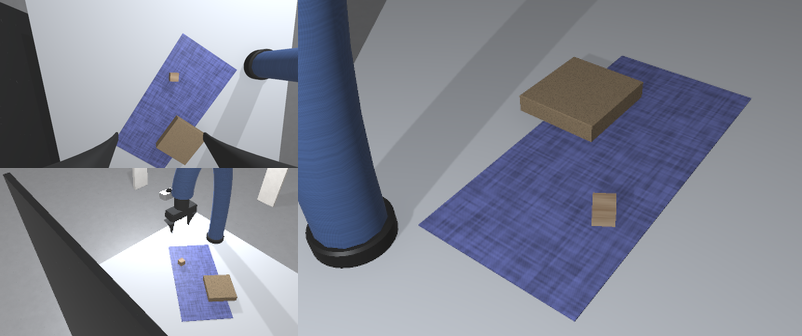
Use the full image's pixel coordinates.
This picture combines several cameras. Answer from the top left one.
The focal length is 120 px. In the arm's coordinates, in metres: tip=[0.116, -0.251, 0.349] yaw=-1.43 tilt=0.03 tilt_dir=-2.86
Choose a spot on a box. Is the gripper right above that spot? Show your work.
Box: pixel (180, 140)
Where the gripper would land: (153, 86)
Offset right in the picture ≈ 0.087 m
Offset up in the picture ≈ -0.171 m
Picture right, in the arm's axes = (cos(yaw), sin(yaw)) = (cos(-1.43), sin(-1.43)) = (0.140, -0.990)
Picture up, in the arm's axes = (-sin(yaw), cos(yaw)) = (0.990, 0.140)
Move = offset right * picture right + offset up * picture up = 0.087 * (0.140, -0.990) + (-0.171) * (0.990, 0.140) = (-0.157, -0.110) m
Target = tip + move = (0.116, -0.251) + (-0.157, -0.110) = (-0.041, -0.361) m
Length of the move = sqrt((-0.157)^2 + (-0.110)^2) = 0.192 m
Lined up (within 0.02 m)? 0.192 >= 0.02, so no
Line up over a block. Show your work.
Block: pixel (174, 77)
Where the gripper would land: (153, 86)
Offset right in the picture ≈ 0.061 m
Offset up in the picture ≈ 0.032 m
Picture right, in the arm's axes = (cos(yaw), sin(yaw)) = (cos(-1.43), sin(-1.43)) = (0.140, -0.990)
Picture up, in the arm's axes = (-sin(yaw), cos(yaw)) = (0.990, 0.140)
Move = offset right * picture right + offset up * picture up = 0.061 * (0.140, -0.990) + 0.032 * (0.990, 0.140) = (0.040, -0.056) m
Target = tip + move = (0.116, -0.251) + (0.040, -0.056) = (0.156, -0.307) m
Length of the move = sqrt(0.040^2 + (-0.056)^2) = 0.069 m
Lined up to begin with (within 0.02 m)? 0.069 >= 0.02, so no
